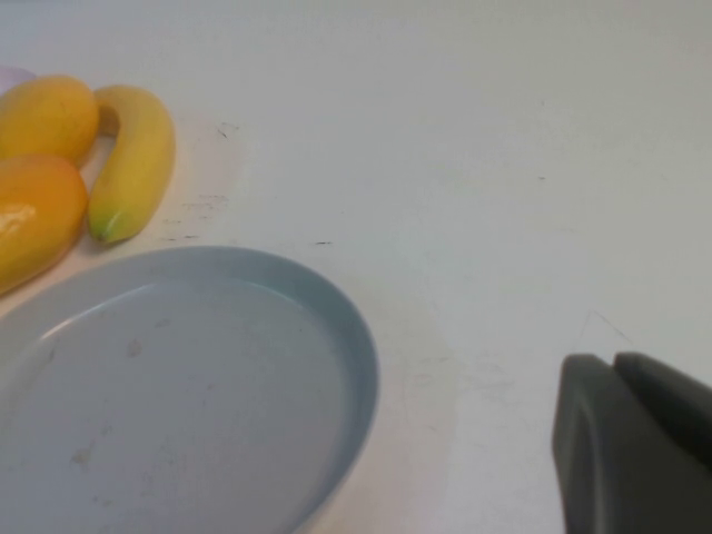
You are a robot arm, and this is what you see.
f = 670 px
**Along the viewing direction, how far away is the spot at [437, 394]?**
0.271 m

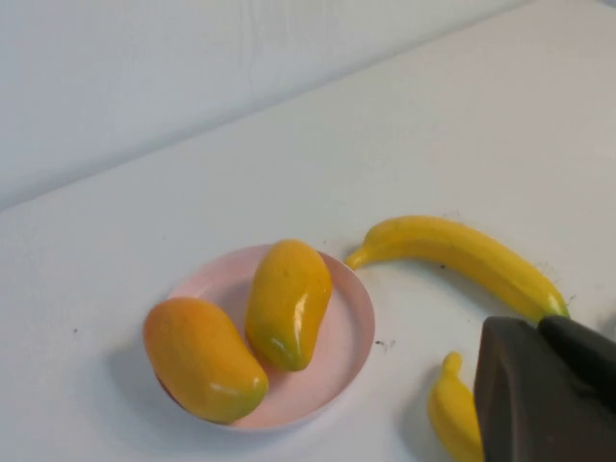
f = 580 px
**Along the viewing direction, how far away is the mangoes at [201, 358]?**
0.408 m

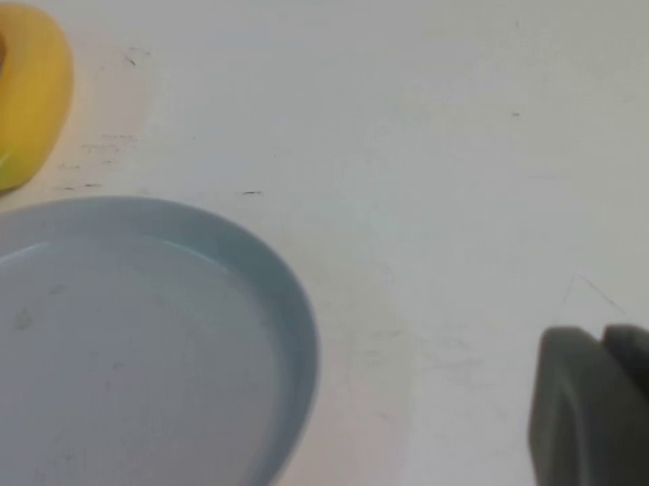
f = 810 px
**Along the viewing direction, how far away is the grey-blue plate at [298, 344]?**
0.277 m

